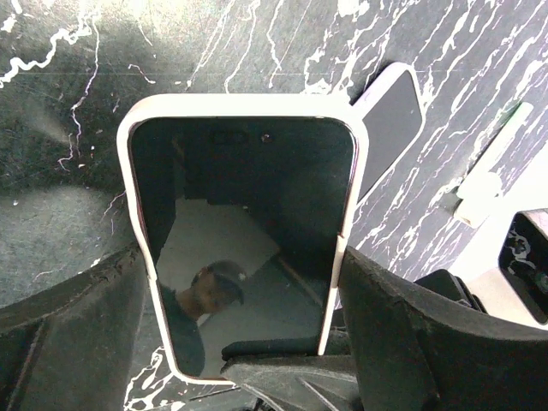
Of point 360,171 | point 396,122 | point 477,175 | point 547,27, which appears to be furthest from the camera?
point 477,175

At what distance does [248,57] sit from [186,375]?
0.517 feet

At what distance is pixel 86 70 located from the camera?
13.4 centimetres

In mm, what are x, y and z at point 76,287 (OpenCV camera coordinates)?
(-52, 22, 94)

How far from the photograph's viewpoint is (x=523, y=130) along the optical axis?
1.601 ft

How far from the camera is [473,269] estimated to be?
0.636m

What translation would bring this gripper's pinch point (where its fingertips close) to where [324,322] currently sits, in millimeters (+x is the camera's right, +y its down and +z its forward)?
(34, 31, 11)

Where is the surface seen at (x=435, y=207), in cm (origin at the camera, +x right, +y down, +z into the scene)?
(18.5, 0.3, 43.8)

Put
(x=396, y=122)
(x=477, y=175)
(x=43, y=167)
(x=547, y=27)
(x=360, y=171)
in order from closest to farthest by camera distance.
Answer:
(x=360, y=171)
(x=43, y=167)
(x=396, y=122)
(x=547, y=27)
(x=477, y=175)

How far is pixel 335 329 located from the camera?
18.7cm

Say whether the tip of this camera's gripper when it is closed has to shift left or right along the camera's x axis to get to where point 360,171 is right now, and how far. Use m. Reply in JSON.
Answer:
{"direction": "right", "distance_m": 0.040}

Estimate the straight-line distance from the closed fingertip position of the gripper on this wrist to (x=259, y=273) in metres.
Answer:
0.011

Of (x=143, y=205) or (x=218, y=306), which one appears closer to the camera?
(x=143, y=205)

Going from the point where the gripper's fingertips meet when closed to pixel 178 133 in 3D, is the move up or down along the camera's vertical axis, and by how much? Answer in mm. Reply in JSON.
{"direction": "up", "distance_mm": 41}

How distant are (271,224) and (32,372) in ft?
0.271

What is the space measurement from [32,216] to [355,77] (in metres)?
0.193

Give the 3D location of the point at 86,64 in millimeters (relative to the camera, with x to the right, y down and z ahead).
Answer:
(-70, -53, 133)

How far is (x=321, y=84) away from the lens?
21.7 centimetres

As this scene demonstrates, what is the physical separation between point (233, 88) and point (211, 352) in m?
0.126

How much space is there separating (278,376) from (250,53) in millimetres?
154

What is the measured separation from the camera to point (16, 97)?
0.407 feet

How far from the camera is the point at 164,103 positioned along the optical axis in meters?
0.110

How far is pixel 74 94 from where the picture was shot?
13.6 centimetres

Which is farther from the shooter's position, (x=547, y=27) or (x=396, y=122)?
(x=547, y=27)

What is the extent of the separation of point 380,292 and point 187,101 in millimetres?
78

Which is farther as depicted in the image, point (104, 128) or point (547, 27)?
point (547, 27)

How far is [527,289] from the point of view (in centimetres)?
18.2
